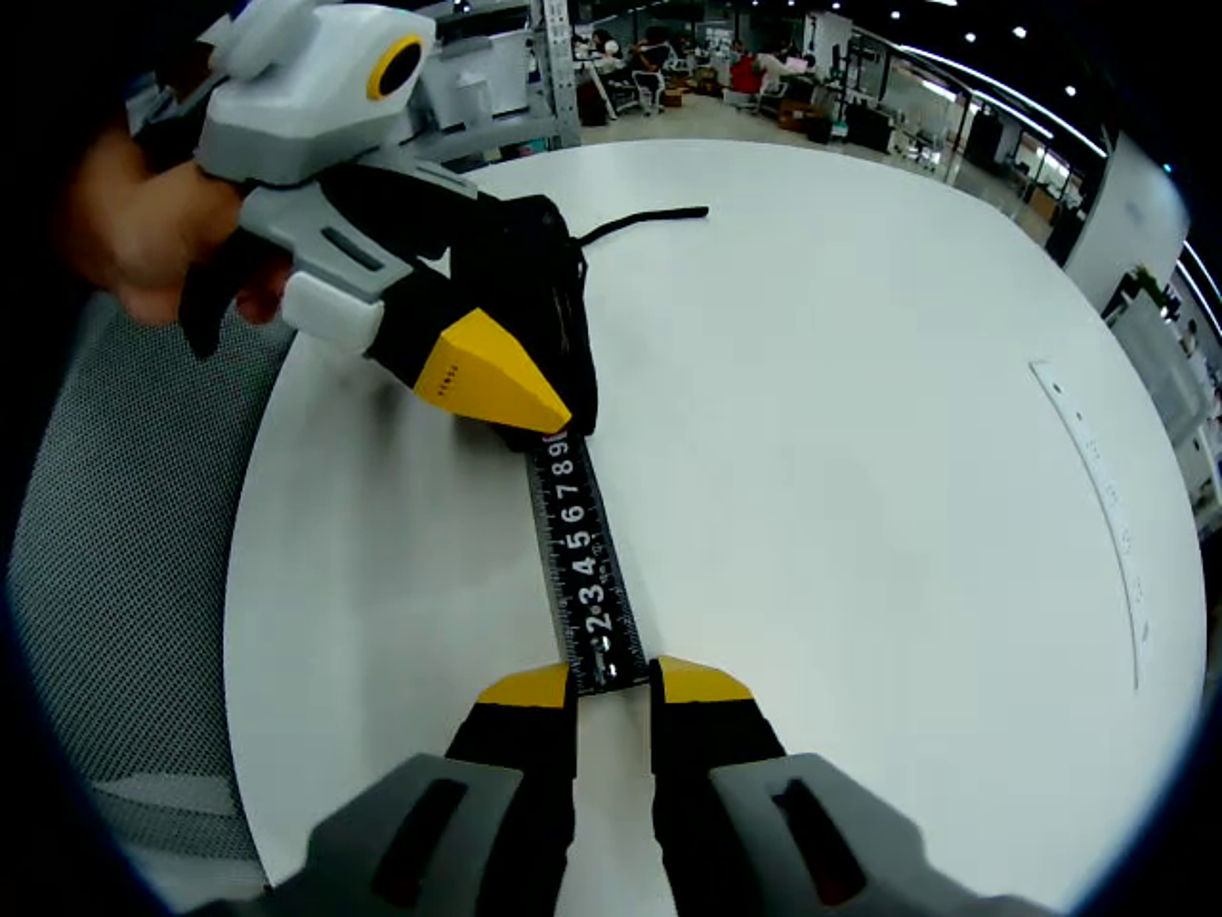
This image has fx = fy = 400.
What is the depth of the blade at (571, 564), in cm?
12.9
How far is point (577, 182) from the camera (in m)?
0.309
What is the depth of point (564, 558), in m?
0.128
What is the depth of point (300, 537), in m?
0.151
